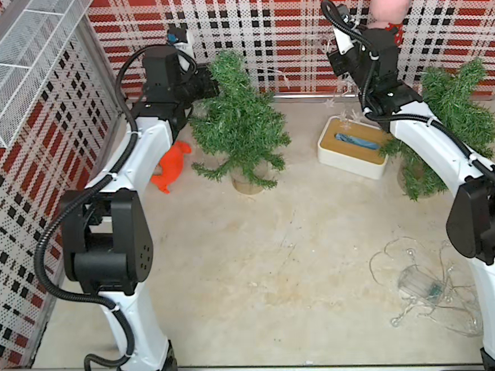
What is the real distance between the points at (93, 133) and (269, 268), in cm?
63.7
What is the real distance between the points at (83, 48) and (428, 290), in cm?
103.1
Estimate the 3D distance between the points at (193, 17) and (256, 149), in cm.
43.2
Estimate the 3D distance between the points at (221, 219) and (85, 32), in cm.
59.2
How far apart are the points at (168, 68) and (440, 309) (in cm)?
71.0
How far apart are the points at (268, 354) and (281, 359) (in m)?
0.03
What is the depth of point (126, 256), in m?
0.52
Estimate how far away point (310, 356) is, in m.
0.80
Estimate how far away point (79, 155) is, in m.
1.07
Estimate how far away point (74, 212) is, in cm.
50.4
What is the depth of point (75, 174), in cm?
104.8
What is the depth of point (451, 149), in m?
0.62
